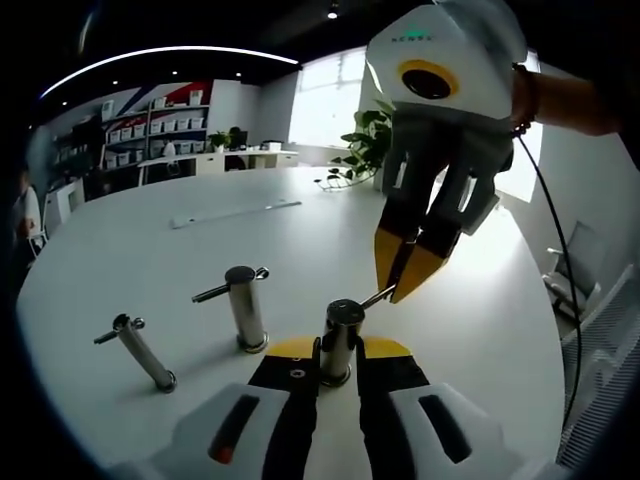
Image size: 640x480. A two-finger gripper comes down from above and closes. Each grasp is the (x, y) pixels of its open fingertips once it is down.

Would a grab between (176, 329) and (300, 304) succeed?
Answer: Yes

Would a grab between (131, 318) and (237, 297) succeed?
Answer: No

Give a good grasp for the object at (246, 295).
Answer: [[189, 322], [286, 307]]

